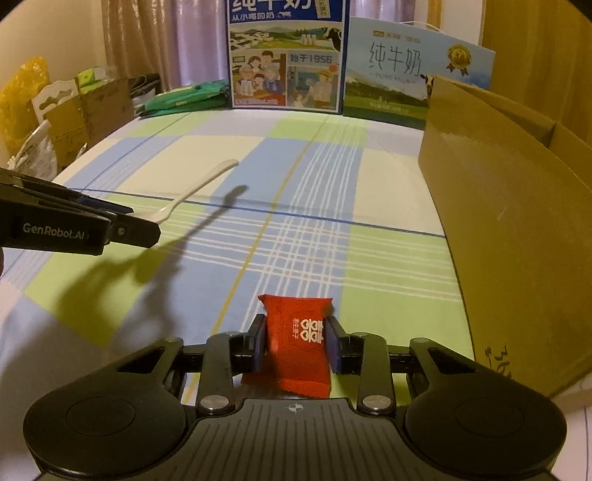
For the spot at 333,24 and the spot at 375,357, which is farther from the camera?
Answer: the spot at 333,24
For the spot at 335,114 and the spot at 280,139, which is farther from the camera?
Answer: the spot at 335,114
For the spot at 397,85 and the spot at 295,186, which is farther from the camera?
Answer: the spot at 397,85
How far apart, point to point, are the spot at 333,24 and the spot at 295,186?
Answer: 0.334m
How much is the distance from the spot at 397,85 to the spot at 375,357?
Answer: 0.492m
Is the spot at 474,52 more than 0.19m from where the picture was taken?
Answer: yes
